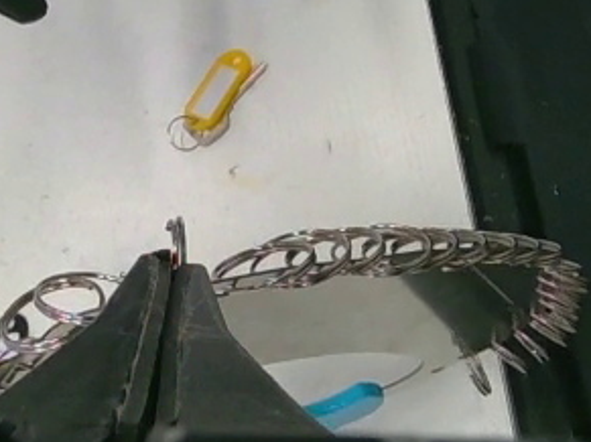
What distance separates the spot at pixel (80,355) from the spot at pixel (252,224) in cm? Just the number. 28.6
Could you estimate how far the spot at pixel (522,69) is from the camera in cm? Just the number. 36.0
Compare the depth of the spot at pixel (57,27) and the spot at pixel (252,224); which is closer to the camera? spot at pixel (252,224)
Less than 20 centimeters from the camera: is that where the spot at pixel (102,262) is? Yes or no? no
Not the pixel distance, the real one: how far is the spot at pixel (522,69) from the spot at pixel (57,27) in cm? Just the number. 27.6
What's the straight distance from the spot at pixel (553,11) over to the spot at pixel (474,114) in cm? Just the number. 5.7
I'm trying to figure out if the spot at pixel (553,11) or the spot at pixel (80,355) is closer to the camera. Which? spot at pixel (80,355)
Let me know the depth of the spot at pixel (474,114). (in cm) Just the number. 36.4
